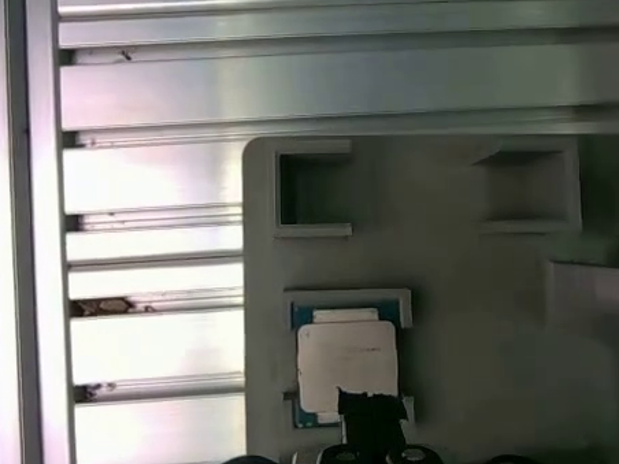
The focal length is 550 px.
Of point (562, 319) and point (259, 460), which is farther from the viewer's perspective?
point (562, 319)

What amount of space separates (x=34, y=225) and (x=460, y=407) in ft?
0.711

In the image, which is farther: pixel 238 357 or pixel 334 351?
pixel 238 357

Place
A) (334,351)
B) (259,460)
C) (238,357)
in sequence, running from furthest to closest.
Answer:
(238,357) → (334,351) → (259,460)

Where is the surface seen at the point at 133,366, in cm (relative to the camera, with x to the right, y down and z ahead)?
(-8.2, 6.3, 26.0)

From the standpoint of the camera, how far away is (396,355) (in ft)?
0.829

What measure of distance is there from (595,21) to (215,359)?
9.81 inches

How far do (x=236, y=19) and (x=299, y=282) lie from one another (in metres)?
0.130

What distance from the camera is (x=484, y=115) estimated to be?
0.852ft

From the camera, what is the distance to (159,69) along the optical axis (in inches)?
10.24

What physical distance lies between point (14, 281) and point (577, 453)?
27.6 centimetres

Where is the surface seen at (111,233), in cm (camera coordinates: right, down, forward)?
(-9.3, 0.0, 26.1)

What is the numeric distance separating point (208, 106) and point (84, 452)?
0.172 metres

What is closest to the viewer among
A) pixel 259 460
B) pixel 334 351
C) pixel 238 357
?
pixel 259 460

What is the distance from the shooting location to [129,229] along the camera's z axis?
0.261m

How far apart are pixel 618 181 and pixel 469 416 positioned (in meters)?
0.133

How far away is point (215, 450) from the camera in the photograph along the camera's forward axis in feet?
0.850

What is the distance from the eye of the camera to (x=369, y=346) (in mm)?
237

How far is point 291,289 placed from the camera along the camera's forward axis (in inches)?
9.90

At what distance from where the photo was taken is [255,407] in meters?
0.251

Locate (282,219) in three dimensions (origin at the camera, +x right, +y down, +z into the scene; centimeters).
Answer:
(-1.0, -0.5, 21.8)

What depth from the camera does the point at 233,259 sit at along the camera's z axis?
259 millimetres

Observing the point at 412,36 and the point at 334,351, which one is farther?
the point at 412,36
